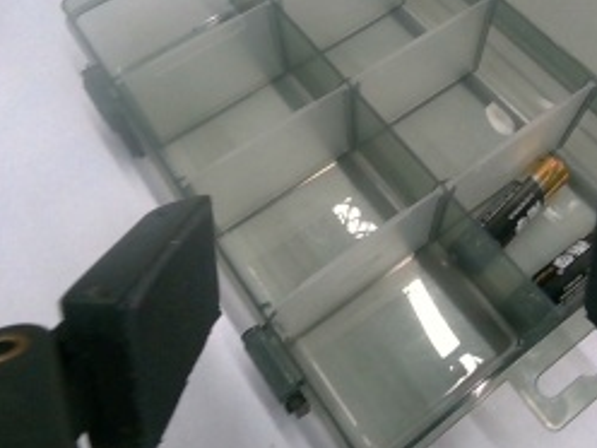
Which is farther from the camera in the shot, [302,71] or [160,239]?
[302,71]

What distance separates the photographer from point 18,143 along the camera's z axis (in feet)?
0.75

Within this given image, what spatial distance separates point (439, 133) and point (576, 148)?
2.10 inches

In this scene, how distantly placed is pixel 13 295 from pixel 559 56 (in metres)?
0.21

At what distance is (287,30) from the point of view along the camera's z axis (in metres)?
0.19

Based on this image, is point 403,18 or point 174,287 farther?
point 403,18

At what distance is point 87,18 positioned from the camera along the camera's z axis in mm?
204

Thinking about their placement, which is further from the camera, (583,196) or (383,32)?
(383,32)

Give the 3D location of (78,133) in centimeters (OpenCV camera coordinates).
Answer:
(-9.1, -3.8, 22.7)

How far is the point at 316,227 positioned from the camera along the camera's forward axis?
0.20 meters

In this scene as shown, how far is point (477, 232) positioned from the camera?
0.15 metres

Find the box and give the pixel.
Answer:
[374, 63]

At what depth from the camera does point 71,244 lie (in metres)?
0.21

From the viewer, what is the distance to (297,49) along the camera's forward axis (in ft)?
0.64

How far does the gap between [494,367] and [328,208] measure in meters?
0.08

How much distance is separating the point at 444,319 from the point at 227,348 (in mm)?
75

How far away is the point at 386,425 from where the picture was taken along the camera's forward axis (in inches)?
6.54

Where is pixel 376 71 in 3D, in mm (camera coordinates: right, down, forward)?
(27, -52, 173)
